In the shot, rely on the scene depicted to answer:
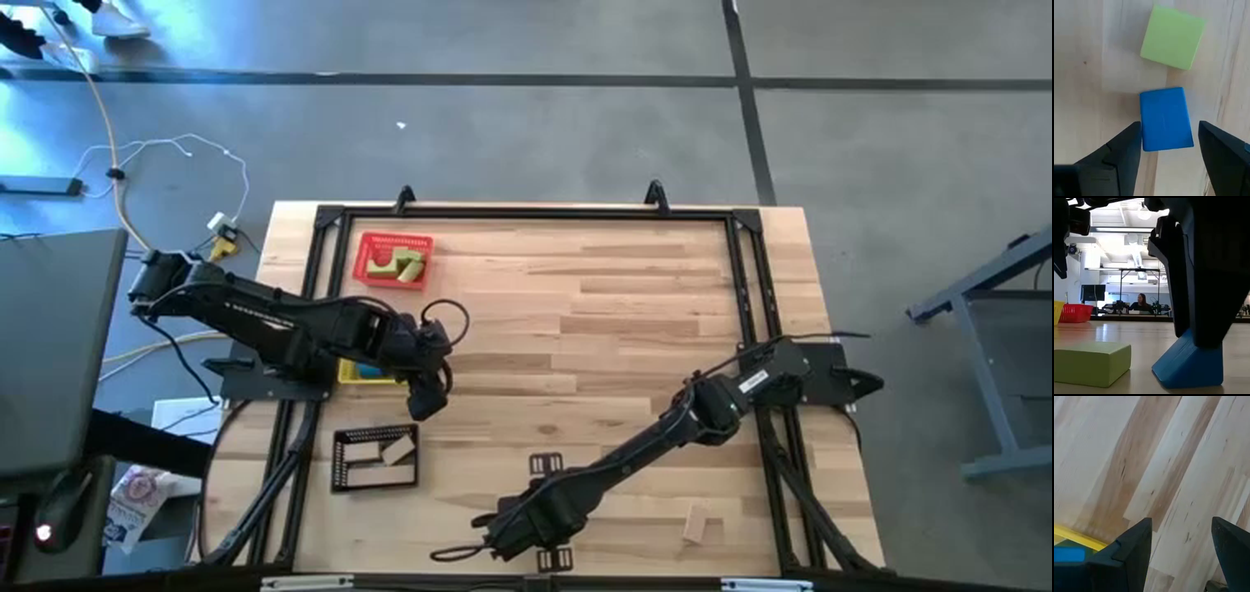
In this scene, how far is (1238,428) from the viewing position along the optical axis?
218mm

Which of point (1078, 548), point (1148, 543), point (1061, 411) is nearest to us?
point (1148, 543)

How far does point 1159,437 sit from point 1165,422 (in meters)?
0.019

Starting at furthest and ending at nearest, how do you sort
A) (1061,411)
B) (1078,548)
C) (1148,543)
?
(1061,411)
(1078,548)
(1148,543)

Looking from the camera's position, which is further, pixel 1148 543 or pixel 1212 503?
pixel 1212 503

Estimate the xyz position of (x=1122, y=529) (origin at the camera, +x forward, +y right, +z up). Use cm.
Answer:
(20.8, -3.4, -4.1)

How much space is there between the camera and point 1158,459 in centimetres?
21.1

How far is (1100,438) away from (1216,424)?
0.467 ft

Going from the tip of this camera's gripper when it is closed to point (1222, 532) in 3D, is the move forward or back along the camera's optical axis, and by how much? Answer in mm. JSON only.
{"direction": "back", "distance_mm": 22}

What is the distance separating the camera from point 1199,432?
21.5 cm

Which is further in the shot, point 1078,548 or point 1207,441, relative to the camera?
point 1207,441

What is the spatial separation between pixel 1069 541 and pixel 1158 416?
0.174 meters

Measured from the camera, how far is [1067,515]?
20.4cm

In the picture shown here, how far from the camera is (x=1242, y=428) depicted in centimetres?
21.9

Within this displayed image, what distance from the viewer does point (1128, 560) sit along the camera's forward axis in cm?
6.1

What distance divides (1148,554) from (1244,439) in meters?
0.202

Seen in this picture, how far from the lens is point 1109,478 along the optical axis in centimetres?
20.8

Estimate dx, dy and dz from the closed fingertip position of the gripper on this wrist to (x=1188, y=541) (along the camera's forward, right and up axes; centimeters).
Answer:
(10.5, 2.5, -3.8)

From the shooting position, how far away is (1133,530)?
0.087 metres

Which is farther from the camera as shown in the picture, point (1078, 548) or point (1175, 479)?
point (1175, 479)

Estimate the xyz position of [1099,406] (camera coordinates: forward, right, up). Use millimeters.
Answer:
(208, -60, 101)

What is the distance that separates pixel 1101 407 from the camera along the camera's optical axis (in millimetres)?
208

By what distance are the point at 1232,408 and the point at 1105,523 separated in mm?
213

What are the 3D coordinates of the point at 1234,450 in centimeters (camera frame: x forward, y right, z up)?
(21.8, 10.7, 5.6)

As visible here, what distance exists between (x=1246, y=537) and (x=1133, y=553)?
0.048 meters

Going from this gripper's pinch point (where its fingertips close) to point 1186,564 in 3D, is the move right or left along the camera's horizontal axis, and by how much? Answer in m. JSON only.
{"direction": "right", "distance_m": 0.023}

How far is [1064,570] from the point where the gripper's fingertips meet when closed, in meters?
0.081
